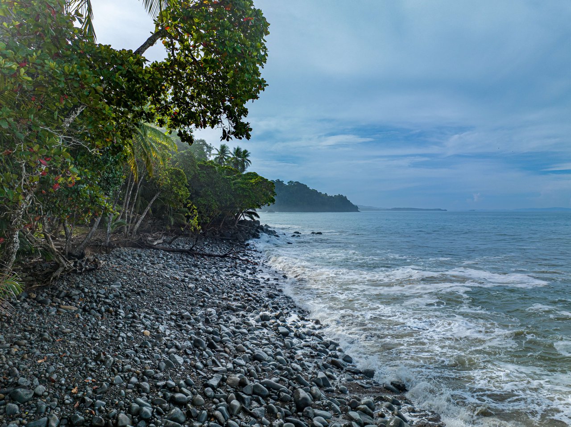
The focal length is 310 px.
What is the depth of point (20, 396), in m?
3.994
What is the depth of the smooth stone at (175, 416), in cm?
419.9
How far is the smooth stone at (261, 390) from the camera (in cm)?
524.6
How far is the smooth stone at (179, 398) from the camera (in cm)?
454.7
